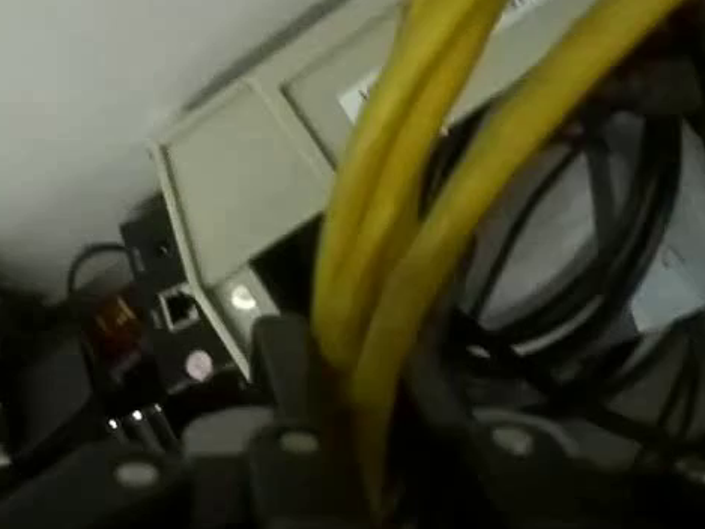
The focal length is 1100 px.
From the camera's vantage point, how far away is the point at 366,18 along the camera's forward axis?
0.405m

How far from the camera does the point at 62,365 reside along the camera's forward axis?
46.9 cm

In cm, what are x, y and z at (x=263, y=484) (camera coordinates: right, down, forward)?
(-0.9, 2.4, 11.7)

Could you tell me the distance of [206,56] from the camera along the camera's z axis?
411 millimetres

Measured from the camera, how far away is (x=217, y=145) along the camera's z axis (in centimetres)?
38.9

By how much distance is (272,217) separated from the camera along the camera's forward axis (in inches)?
14.55

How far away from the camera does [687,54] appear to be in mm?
454

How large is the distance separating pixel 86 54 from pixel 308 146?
83 millimetres

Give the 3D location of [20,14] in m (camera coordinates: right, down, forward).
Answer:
(-0.105, -0.079, 0.343)

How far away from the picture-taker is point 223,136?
0.390 metres

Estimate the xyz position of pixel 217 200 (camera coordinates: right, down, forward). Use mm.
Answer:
(-47, -22, 379)

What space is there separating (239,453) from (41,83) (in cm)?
27.4

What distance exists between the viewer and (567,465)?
0.422 feet

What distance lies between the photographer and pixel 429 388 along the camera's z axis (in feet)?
0.480
